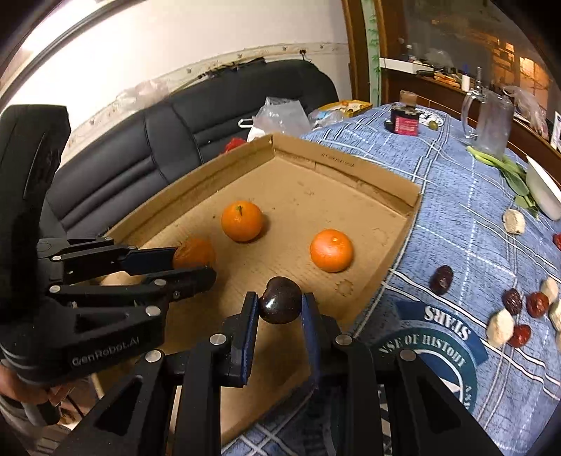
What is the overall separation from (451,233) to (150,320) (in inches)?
10.16

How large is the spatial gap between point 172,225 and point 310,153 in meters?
0.18

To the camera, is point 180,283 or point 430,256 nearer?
point 180,283

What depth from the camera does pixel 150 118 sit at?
2.373 ft

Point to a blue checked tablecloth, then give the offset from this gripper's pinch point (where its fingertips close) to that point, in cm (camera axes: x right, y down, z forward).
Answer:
(452,196), offset (21.9, -9.3, 7.0)

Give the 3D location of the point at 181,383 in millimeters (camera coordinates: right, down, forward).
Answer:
(-36, 54, 63)

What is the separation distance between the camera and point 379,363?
6.4 centimetres

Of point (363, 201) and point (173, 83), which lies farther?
point (173, 83)

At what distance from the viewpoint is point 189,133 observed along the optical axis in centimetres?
81.0

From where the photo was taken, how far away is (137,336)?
0.07m

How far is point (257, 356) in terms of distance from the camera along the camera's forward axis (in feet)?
0.43

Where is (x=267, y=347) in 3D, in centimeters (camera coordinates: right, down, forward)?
(-0.6, 7.2, 13.4)

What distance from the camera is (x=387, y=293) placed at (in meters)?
0.15

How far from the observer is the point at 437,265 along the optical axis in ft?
0.50

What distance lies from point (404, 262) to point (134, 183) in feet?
3.33

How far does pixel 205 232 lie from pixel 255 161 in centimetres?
12.4

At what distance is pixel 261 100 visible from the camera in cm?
89.1

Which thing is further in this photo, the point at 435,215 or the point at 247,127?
the point at 247,127
